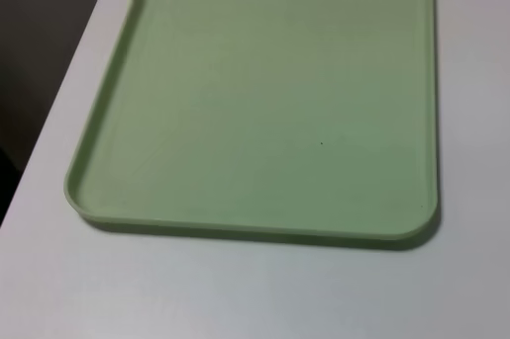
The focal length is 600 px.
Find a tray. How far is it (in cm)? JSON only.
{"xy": [268, 119], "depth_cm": 48.2}
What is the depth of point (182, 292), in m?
0.403
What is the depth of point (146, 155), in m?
0.464
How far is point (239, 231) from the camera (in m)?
0.425
